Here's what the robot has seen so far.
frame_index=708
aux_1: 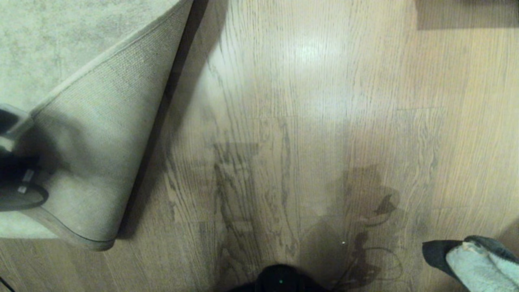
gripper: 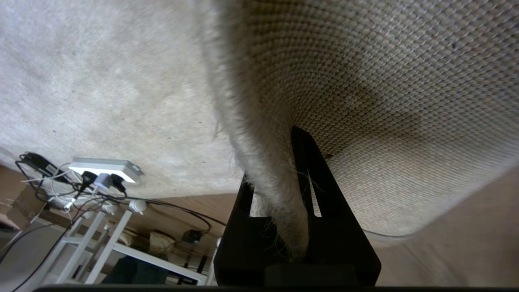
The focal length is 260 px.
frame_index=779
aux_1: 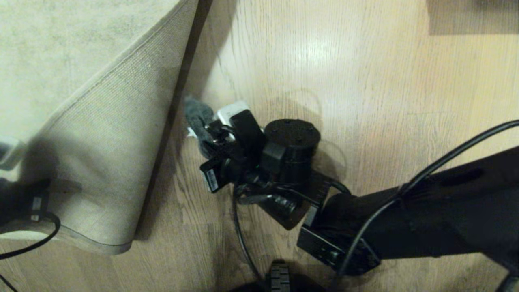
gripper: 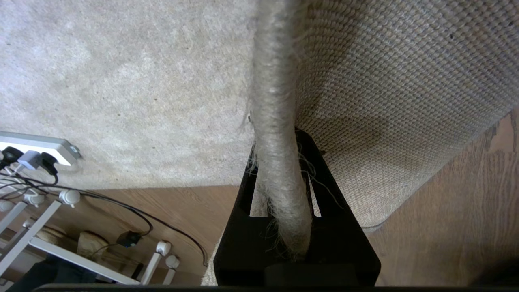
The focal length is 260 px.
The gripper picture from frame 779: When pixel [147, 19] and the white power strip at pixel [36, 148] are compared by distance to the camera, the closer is pixel [147, 19].
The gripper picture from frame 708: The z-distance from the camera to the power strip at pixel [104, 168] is 25.3 inches.
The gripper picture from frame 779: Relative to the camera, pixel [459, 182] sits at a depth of 15.4 inches.
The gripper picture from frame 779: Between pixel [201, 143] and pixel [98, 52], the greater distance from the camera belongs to pixel [201, 143].
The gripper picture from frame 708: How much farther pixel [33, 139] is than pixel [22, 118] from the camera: 3.5 inches.
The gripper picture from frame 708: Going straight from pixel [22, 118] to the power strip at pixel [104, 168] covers 8.1 inches.
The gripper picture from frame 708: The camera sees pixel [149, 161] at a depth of 24.1 inches.
